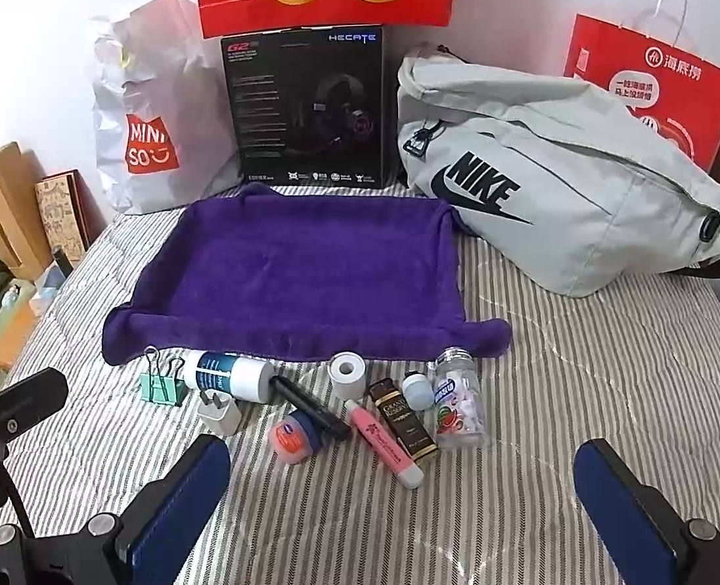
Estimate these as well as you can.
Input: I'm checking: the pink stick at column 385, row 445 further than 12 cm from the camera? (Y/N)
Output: Y.
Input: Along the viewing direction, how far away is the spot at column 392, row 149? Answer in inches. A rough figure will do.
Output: 21 in.
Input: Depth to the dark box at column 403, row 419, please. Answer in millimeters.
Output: 302 mm.
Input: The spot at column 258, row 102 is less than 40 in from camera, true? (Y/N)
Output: Y.
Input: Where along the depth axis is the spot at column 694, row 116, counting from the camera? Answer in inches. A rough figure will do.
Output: 14 in.
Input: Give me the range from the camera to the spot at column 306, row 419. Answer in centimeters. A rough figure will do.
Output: 29 cm.
